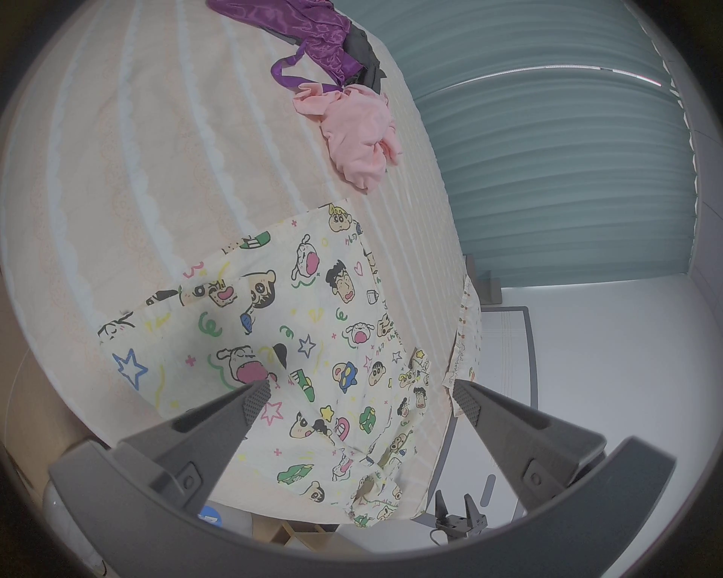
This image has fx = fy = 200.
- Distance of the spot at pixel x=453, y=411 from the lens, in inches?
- The spot at pixel x=453, y=411 appears at a camera distance of 33.5 in.
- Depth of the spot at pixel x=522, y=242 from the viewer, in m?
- Looking through the camera, the spot at pixel x=522, y=242 is about 1.246 m away.
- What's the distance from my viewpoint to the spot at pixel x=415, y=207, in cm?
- Along the camera's viewing axis, the spot at pixel x=415, y=207 is 55.4 cm out.
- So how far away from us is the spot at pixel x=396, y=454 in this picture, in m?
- Looking through the camera, the spot at pixel x=396, y=454 is about 0.342 m away.
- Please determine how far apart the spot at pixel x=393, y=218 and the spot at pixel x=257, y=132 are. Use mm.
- The segment joining the spot at pixel x=393, y=218 and the spot at pixel x=257, y=132 has a length of 317 mm.
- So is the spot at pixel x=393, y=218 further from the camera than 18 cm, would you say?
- yes
